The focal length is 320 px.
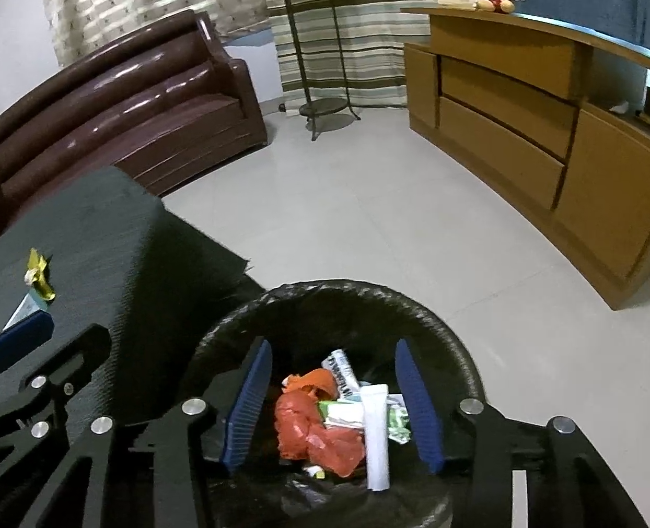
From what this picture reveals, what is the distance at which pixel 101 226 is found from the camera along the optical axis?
252mm

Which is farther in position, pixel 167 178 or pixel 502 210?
pixel 167 178

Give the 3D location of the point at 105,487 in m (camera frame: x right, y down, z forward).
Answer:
(-0.047, 0.047, 0.043)

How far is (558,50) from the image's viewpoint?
46.4cm

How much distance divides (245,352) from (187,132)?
146.5cm

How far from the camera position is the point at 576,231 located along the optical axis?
689 mm

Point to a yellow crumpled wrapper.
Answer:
(39, 272)

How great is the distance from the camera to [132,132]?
1.464 metres

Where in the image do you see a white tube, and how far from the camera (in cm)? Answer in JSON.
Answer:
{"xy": [375, 443], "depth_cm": 21.9}

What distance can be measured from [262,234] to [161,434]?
1100mm

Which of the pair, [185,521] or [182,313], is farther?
[182,313]

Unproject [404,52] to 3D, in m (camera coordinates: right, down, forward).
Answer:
(0.341, -0.934, 1.170)

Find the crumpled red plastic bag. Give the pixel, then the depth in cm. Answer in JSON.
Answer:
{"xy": [313, 429], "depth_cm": 23.7}

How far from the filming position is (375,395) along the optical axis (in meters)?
0.237

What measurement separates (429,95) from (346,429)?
4.314 ft

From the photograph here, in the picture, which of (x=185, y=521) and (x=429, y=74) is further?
(x=429, y=74)

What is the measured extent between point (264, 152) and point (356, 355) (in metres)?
1.513

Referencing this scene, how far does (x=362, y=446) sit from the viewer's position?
230 millimetres

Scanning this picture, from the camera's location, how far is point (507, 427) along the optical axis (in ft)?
0.204

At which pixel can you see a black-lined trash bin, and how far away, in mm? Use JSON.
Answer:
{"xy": [448, 341], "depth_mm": 223}

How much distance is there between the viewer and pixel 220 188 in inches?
56.53
